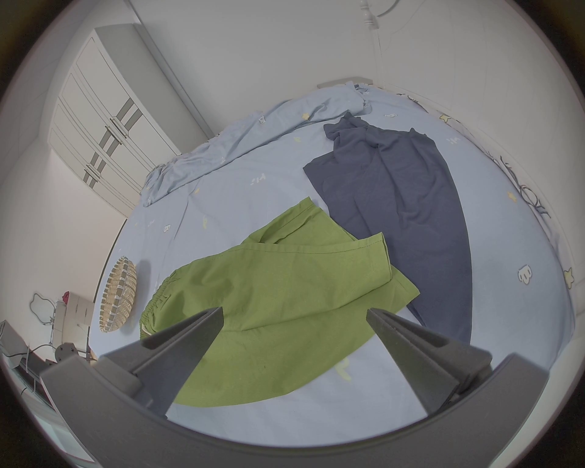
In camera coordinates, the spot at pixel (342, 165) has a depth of 34.5 centimetres.
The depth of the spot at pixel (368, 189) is 28.6 centimetres.
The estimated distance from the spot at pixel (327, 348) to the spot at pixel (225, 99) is 179.4 centimetres.
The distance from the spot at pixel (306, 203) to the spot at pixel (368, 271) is 18.0 centimetres.
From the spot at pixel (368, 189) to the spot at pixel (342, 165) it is 10.0 centimetres.
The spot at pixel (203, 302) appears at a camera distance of 22.9 centimetres.
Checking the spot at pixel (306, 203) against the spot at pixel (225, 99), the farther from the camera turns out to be the spot at pixel (225, 99).
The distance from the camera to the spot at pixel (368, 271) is 19.0 centimetres.
